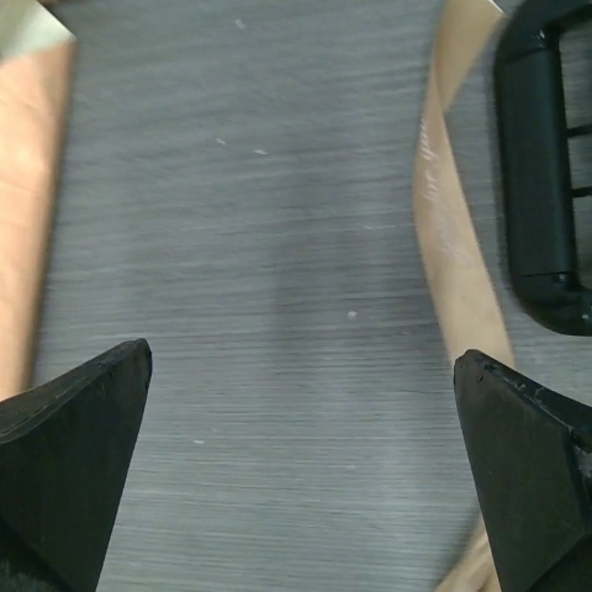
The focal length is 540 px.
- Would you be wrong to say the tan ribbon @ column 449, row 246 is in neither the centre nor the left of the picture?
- No
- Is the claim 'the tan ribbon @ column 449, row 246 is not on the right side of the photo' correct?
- No
